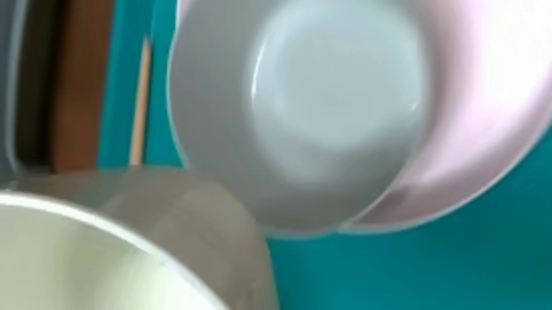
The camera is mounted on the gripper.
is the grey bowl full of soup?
No, the grey bowl looks empty.

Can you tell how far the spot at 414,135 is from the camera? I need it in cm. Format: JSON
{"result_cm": 27.7}

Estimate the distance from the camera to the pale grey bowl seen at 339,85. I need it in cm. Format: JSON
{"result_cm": 30.0}

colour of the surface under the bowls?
teal

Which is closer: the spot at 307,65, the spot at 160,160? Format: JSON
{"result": "spot at 307,65"}

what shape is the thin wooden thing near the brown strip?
It's a long, straight, narrow stick.

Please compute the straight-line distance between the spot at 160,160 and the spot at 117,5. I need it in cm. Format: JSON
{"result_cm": 8.8}

